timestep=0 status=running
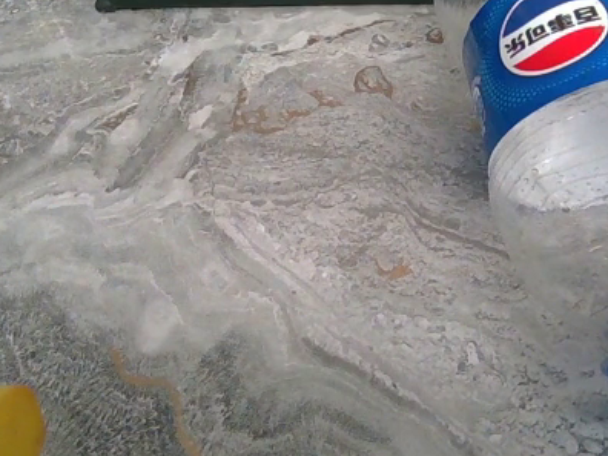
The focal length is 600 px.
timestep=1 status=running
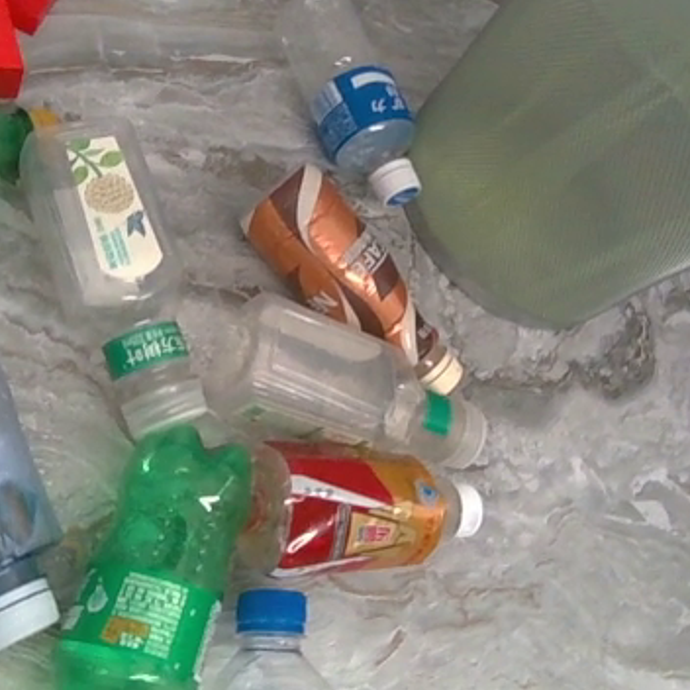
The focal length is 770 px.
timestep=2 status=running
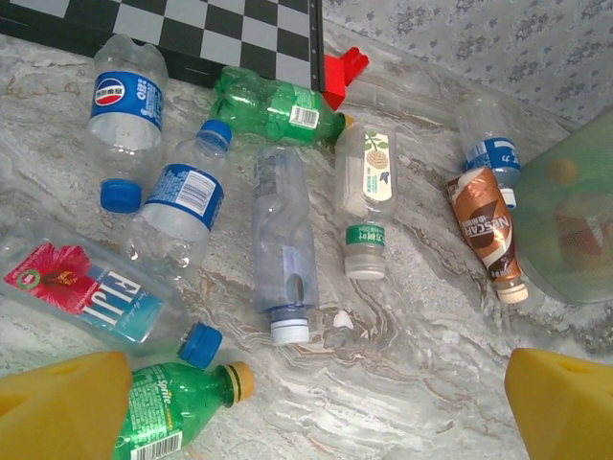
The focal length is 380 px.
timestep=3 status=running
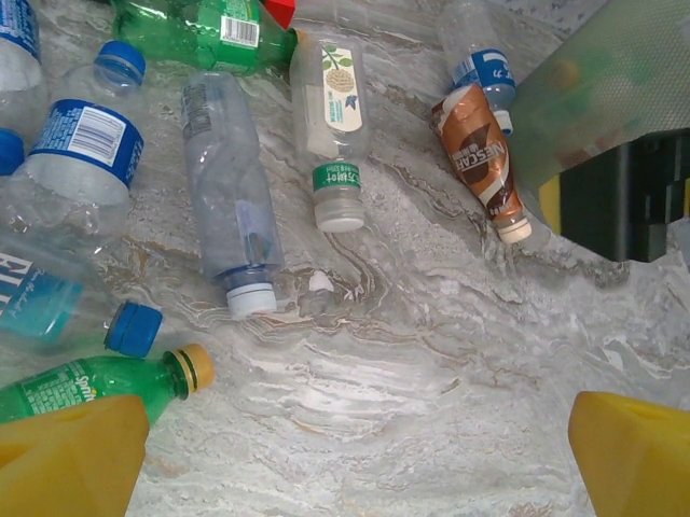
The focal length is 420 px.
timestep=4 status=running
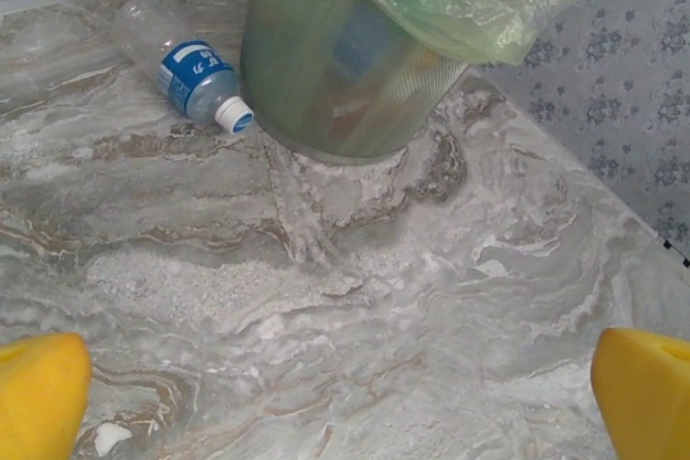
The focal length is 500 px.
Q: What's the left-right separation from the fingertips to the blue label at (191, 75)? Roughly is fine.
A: 5 in to the left
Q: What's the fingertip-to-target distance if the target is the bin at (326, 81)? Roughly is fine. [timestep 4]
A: 14 in
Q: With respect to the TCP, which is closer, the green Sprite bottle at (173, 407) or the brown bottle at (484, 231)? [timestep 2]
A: the green Sprite bottle
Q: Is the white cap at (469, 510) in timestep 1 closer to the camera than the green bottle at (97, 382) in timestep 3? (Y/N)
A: N
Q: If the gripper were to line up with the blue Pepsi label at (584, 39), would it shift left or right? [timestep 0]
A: right
